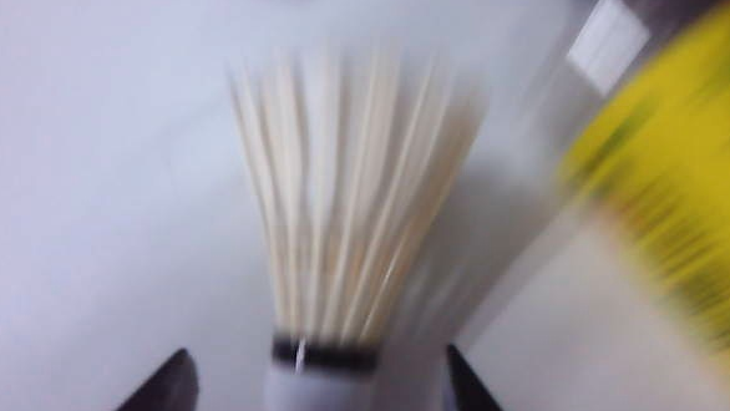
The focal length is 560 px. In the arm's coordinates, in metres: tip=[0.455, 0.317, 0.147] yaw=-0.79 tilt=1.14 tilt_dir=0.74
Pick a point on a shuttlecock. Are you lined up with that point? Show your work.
Shuttlecock: at (354, 145)
Going straight down, the gripper lands at: (319, 391)
Gap right in the image ~ 0.003 m
Gap up in the image ~ 0.046 m
Image right, in the arm's axes = (cos(yaw), sin(yaw)) = (cos(-0.79), sin(-0.79)) = (0.704, -0.710)
Image up, in the arm's axes = (-sin(yaw), cos(yaw)) = (0.710, 0.704)
Move = gap right * image right + gap up * image up = 0.003 * (0.704, -0.710) + 0.046 * (0.710, 0.704) = (0.035, 0.030) m
Goal = tip + move = (0.455, 0.317) + (0.035, 0.030) = (0.490, 0.347) m
Distance to move = sqrt(0.035**2 + 0.030**2) = 0.046 m
Lined up (within 0.02 m)? 0.046 >= 0.02, so no
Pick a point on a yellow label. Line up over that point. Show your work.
Yellow label: at (673, 157)
Going straight down, the gripper lands at: (319, 391)
Gap right in the image ~ 0.079 m
Gap up in the image ~ 0.050 m
Image right, in the arm's axes = (cos(yaw), sin(yaw)) = (cos(-0.79), sin(-0.79)) = (0.704, -0.710)
Image up, in the arm's axes = (-sin(yaw), cos(yaw)) = (0.710, 0.704)
Move = gap right * image right + gap up * image up = 0.079 * (0.704, -0.710) + 0.050 * (0.710, 0.704) = (0.091, -0.021) m
Goal = tip + move = (0.455, 0.317) + (0.091, -0.021) = (0.546, 0.296) m
Distance to move = sqrt(0.091**2 + (-0.021)**2) = 0.093 m
Already lined up (within 0.02 m)? 0.093 >= 0.02, so no
